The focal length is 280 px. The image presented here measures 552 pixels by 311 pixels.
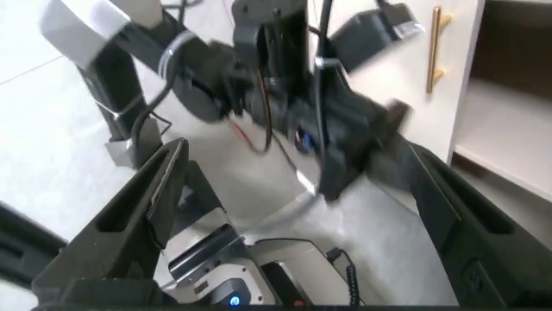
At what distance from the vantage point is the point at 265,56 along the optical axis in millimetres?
237

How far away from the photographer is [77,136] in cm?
63.9

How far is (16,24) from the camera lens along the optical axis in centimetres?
50.8

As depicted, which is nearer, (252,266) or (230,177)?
(252,266)

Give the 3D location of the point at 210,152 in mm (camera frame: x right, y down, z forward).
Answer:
(-199, -5, 864)

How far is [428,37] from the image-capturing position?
48.9 centimetres

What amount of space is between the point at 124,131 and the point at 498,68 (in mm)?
820

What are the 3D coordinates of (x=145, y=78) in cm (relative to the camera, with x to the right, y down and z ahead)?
(-31.7, -18.5, 68.8)

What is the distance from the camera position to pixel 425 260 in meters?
0.81

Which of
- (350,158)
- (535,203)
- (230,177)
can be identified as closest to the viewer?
(350,158)

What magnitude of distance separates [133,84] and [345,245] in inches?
30.37

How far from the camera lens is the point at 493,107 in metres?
0.59

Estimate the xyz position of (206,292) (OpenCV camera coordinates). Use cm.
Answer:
(-12.1, 24.4, 49.5)

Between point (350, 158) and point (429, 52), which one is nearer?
point (350, 158)

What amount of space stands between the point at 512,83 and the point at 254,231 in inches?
34.19

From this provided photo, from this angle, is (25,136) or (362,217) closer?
(25,136)

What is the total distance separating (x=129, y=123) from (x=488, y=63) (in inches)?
31.54

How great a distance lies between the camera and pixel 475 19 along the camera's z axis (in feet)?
1.38

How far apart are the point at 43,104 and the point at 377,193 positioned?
979 millimetres

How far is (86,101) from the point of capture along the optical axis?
2.019 ft

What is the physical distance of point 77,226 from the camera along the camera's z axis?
0.75 meters

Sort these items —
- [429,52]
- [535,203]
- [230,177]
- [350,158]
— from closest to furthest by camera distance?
[350,158] → [429,52] → [535,203] → [230,177]

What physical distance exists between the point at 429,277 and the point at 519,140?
0.46 m
